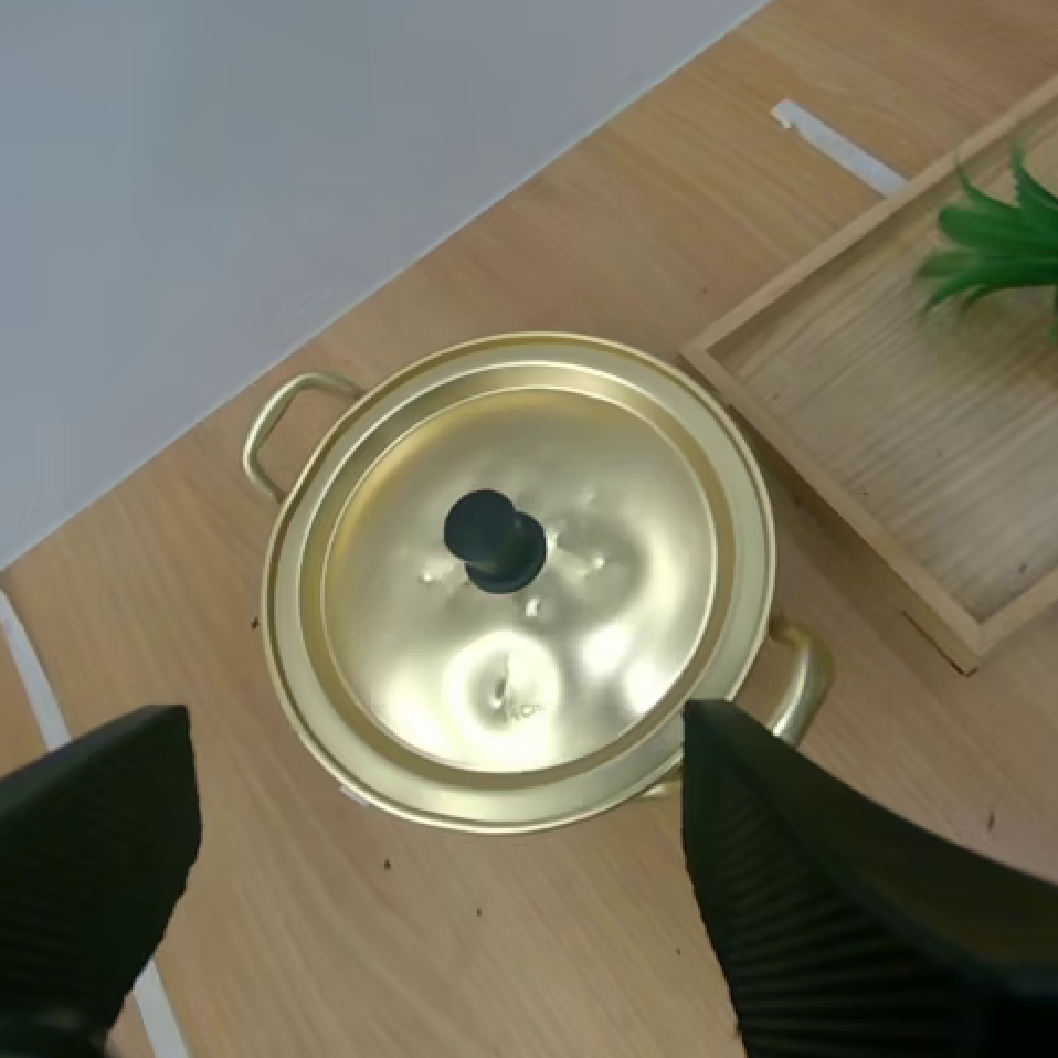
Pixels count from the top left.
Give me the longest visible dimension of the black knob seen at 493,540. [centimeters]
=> Estimated 3.4 cm.
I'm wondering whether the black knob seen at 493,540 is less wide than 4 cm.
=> yes
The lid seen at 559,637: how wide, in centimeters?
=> Probably around 16.8 cm.
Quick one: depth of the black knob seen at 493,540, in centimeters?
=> That's 25.1 cm.
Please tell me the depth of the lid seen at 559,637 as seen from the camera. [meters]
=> That's 0.263 m.
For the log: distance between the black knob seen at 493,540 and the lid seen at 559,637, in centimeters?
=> They're about 3.8 cm apart.
